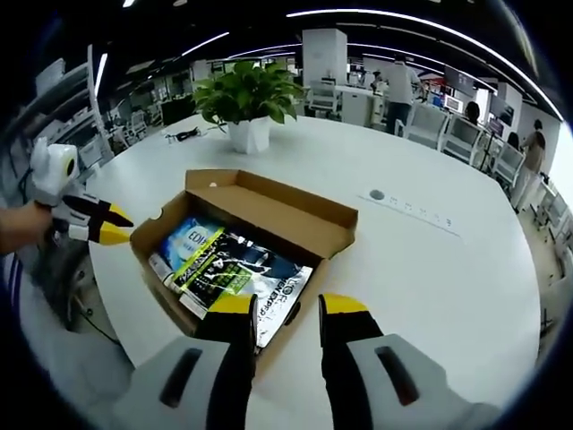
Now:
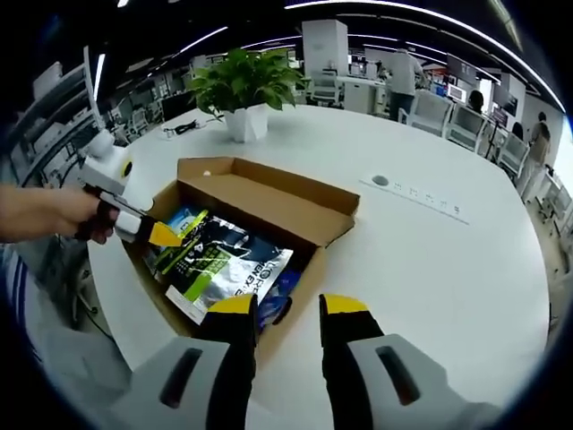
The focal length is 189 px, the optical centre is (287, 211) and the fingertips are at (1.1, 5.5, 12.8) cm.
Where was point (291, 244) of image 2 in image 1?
[297, 256]
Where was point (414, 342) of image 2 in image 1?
[413, 343]
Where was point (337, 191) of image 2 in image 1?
[336, 206]
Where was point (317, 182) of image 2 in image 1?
[317, 196]
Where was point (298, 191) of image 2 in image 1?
[300, 204]
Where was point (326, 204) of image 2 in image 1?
[326, 218]
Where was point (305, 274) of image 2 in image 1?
[310, 284]
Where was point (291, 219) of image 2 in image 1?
[295, 231]
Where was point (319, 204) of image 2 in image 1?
[320, 218]
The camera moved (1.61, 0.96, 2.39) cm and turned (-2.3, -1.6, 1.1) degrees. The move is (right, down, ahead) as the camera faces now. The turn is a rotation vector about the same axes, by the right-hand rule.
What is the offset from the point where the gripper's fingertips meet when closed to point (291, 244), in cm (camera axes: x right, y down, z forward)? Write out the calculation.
In image 1: (297, 256)
Lens distortion: small
Without the rotation = (297, 256) rotated by (2.3, 1.6, -1.1) degrees = (303, 248)
Parallax in x = 303 - 291 = 12 px
Pixels from centre = 303 - 287 = 16 px
Depth = (focal length · move right - pixels from centre · move ahead) / parallax = (189 · 1.61 - 16 · 2.39) / 12 = (304.29 - 38.24) / 12 = 266.05 / 12 = 22.2 cm
Right of the camera = (x - centre x) · depth / focal length = (291 - 287) · 22.2 / 189 = 0.5 cm
Down from the camera = (y - centre y) · depth / focal length = (244 - 211) · 22.2 / 189 = 3.9 cm
From the fingertips = (right, down, depth) - fingertips = (0.5, 3.9, 22.2) - (1.1, 5.5, 12.8) = (-0.6, -1.6, 9.4) cm
Between the fingers? no
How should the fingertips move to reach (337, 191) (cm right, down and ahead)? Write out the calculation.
In image 1: (336, 206)
Lens distortion: small
Without the rotation = (336, 206) rotated by (2.3, 1.6, -1.1) degrees = (342, 197)
Parallax in y = 197 - 191 = 6 px, too small to triangulate
Estimated depth ≈ 31.9 cm
Right of the camera ≈ 8.6 cm
Down from the camera ≈ -3.6 cm
From the fingertips = (right, down, depth) - fingertips = (8.6, -3.6, 31.9) - (1.1, 5.5, 12.8) = (7.5, -9.1, 19.1) cm
Between the fingers? no
